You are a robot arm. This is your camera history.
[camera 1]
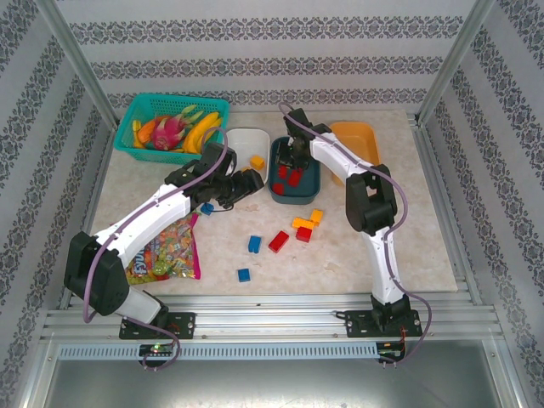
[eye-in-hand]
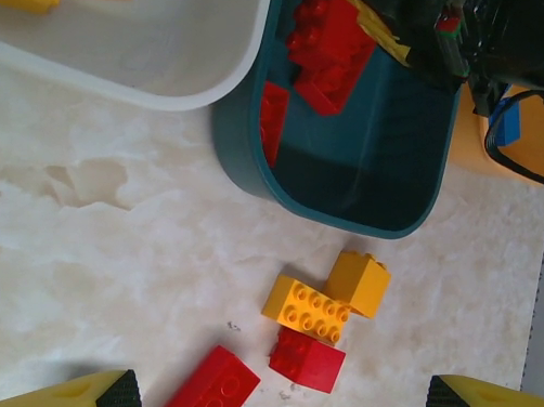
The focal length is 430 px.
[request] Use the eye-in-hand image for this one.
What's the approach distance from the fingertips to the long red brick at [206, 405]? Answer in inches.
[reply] 4.6in
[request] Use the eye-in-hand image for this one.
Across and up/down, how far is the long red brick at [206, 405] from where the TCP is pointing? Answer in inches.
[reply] left by 1.8in; down by 5.2in
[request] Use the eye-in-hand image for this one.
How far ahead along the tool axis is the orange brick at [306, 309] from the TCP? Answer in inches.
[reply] 7.1in
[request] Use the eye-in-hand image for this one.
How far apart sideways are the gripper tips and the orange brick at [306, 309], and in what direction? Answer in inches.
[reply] right by 0.7in
